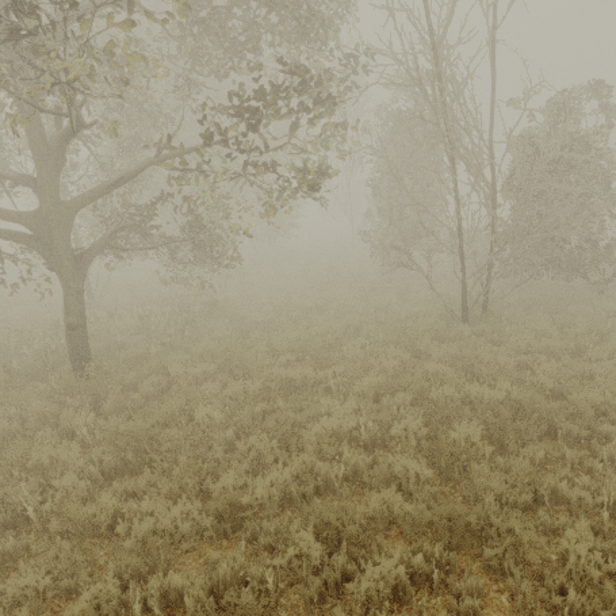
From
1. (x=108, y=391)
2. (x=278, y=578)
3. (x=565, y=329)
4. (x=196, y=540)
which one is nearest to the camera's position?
(x=278, y=578)

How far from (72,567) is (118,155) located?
11149mm

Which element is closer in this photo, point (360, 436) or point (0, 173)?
point (360, 436)

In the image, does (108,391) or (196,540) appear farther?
(108,391)

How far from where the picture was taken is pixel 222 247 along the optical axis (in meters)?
11.6

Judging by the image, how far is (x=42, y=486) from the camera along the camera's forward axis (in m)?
5.24

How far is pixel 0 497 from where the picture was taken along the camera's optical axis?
5062 millimetres

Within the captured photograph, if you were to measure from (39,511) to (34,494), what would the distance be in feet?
0.71

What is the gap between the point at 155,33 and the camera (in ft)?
64.5

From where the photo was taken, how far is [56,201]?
826cm

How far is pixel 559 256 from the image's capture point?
1284 cm

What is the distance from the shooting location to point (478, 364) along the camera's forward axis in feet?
25.8

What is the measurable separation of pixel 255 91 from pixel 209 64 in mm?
4215

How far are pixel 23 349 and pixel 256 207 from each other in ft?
53.0

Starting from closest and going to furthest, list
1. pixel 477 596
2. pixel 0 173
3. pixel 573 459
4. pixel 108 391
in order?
pixel 477 596 < pixel 573 459 < pixel 108 391 < pixel 0 173

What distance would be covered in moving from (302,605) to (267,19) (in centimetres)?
934

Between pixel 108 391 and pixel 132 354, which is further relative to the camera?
pixel 132 354

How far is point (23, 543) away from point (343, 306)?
940 cm

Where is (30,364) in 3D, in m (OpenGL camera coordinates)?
(-5.69, -1.22, -9.10)

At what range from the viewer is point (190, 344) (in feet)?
33.6

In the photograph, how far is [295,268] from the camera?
854 inches

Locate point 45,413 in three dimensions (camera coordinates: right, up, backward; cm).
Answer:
(-420, -173, -698)

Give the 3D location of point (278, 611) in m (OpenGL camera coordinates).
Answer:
(-0.24, -2.46, -3.26)
